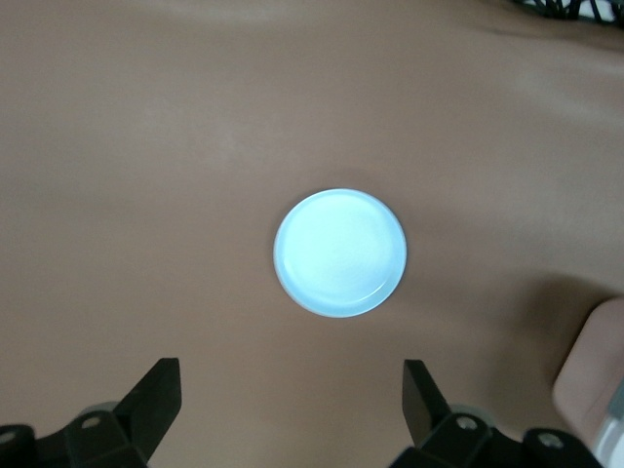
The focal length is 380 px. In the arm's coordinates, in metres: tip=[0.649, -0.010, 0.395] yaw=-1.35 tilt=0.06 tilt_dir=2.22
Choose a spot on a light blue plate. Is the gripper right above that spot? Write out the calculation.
Light blue plate: at (341, 248)
Spot straight below the gripper: (323, 250)
Error right in the picture ≈ 0.025 m
Error up in the picture ≈ 0.003 m
Picture right, in the arm's axes = (cos(yaw), sin(yaw)) = (cos(-1.35), sin(-1.35)) = (0.219, -0.976)
Picture up, in the arm's axes = (-sin(yaw), cos(yaw)) = (0.976, 0.219)
Move = error right × picture right + error up × picture up = 0.025 × (0.219, -0.976) + 0.003 × (0.976, 0.219) = (0.008, -0.024) m
Goal = tip + move = (0.649, -0.010) + (0.008, -0.024) = (0.657, -0.034) m
Length of the move = √(0.008² + (-0.024)²) = 0.025 m
Lined up (within 0.02 m)? 0.025 ≥ 0.02, so no
